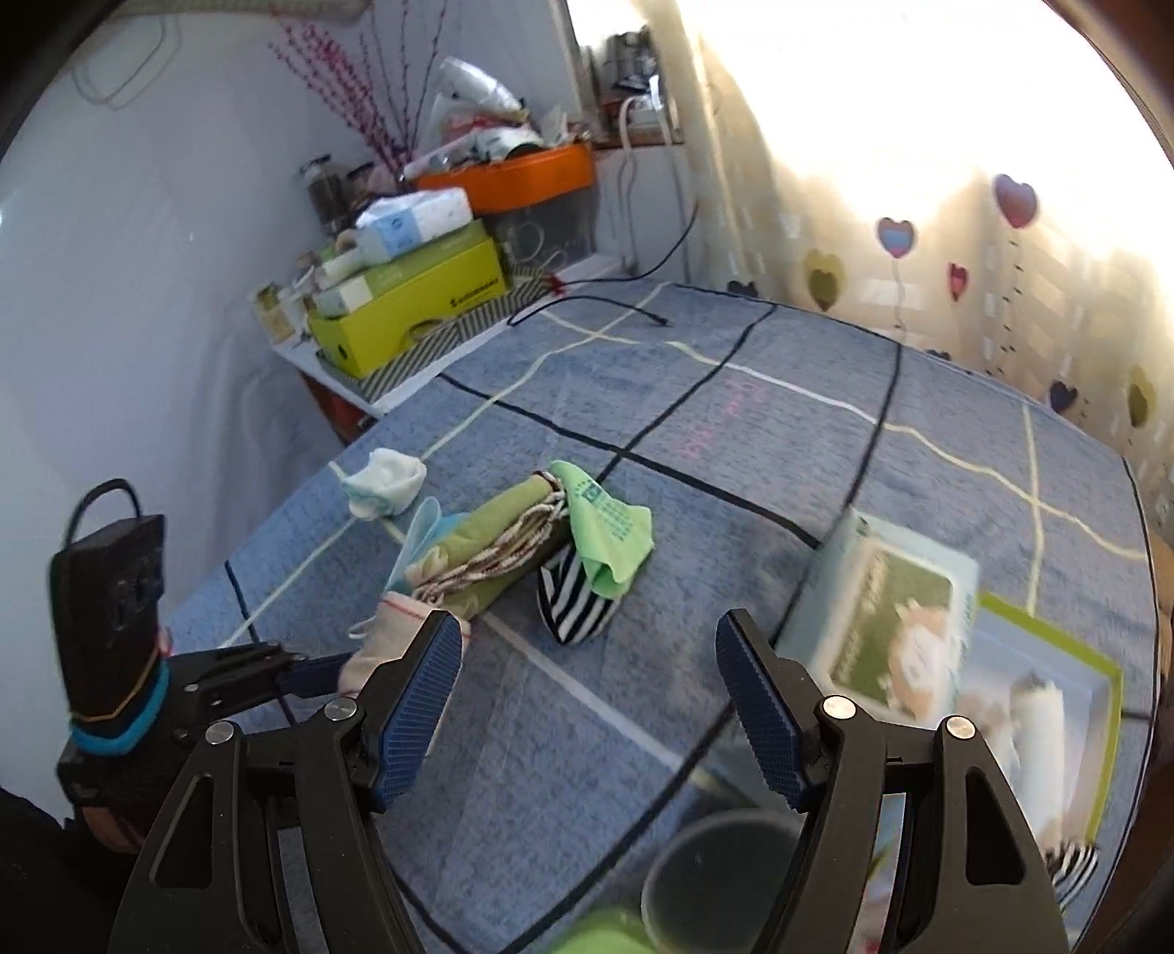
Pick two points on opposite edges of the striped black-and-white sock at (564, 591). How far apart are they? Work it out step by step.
Real span: about 5.3 cm
Edge pixels: (541, 565), (599, 632)
Apparent span = sqrt((599 - 541)^2 + (632 - 565)^2) = 89 px
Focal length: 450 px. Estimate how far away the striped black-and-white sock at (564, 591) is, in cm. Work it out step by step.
Distance from the camera = focal length * real span / apparent span = 450 * 5.3 / 89 = 26.8 cm
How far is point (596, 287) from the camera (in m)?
0.585
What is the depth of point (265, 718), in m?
0.238
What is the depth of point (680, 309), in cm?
49.9
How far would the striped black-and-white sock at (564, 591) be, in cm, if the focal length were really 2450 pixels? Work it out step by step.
Distance from the camera = focal length * real span / apparent span = 2450 * 5.3 / 89 = 145.9 cm
